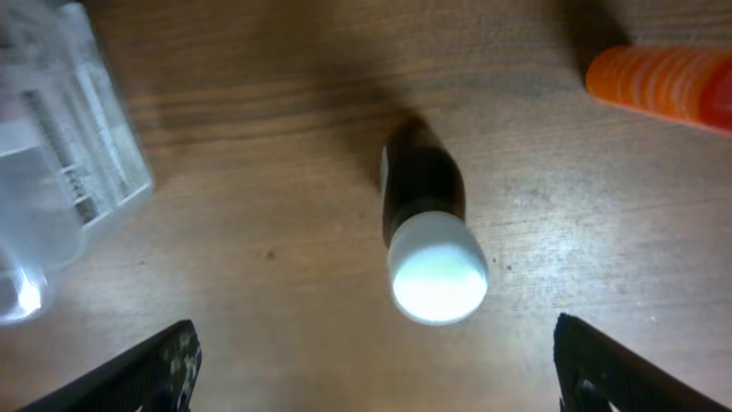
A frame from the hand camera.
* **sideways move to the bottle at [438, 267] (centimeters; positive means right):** 2.2
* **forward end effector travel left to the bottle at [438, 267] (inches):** 0.7
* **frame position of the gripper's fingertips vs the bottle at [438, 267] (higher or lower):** lower
